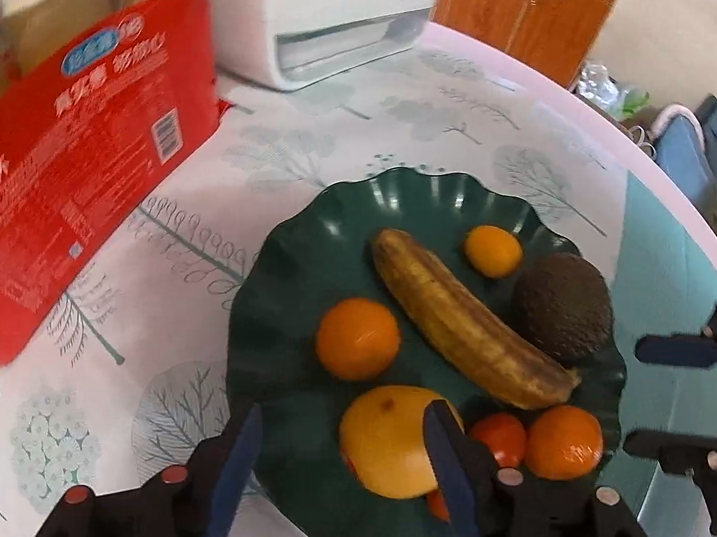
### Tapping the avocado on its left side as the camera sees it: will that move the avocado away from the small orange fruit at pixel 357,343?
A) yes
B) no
A) yes

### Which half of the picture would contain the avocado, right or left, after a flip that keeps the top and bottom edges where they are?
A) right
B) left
B) left

